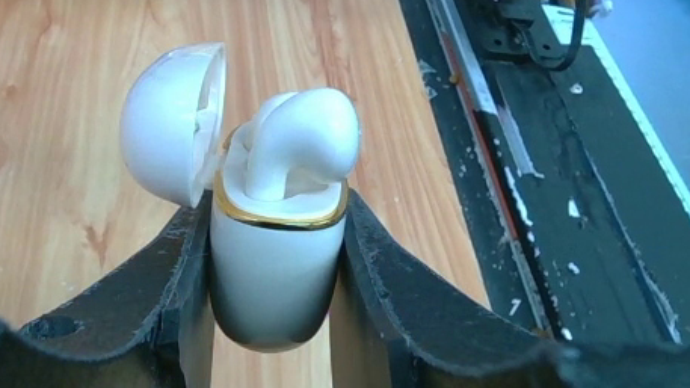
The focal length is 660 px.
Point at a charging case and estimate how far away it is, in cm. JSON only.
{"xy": [274, 237], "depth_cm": 9.8}
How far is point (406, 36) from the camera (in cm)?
47.5
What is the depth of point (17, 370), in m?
0.038
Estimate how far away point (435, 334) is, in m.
0.073
